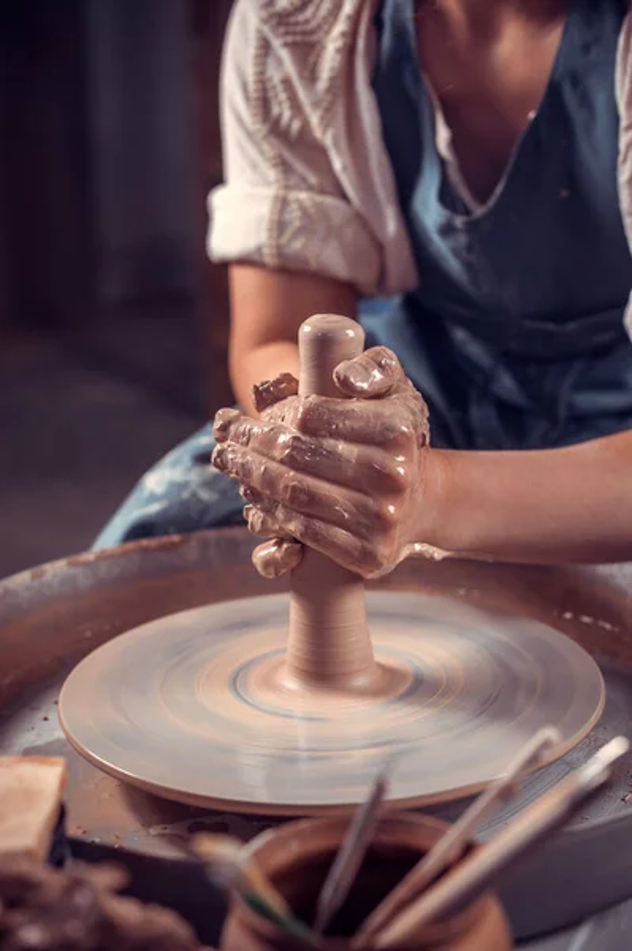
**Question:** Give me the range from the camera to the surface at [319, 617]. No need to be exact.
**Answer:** Approx. 45 in.

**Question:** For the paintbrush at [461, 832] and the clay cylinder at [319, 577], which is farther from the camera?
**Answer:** The clay cylinder.

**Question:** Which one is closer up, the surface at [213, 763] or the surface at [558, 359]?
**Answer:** The surface at [213, 763].

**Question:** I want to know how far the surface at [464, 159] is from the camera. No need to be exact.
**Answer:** Approx. 58 in.

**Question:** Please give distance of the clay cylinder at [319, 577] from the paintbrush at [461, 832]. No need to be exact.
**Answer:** Approx. 13 in.

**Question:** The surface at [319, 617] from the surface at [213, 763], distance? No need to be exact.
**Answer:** Approx. 5 in.

